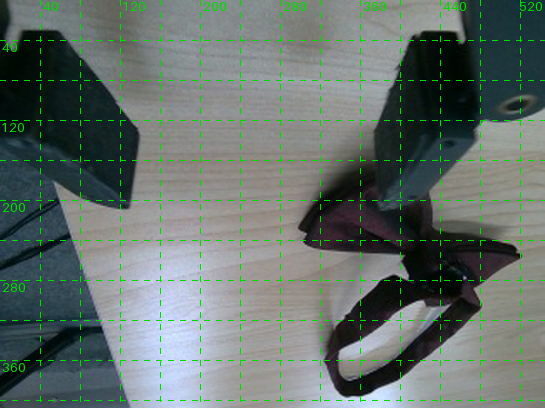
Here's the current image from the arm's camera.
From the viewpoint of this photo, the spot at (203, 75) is 0.117 metres away.
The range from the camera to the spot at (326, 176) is 0.152 metres.
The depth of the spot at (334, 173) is 0.152 metres.
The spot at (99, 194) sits 0.089 metres from the camera.
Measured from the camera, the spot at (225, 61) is 0.115 metres away.
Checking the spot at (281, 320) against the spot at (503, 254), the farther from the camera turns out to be the spot at (281, 320).
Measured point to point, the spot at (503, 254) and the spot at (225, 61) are 0.168 metres apart.
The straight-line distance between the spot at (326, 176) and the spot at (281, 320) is 0.105 metres.
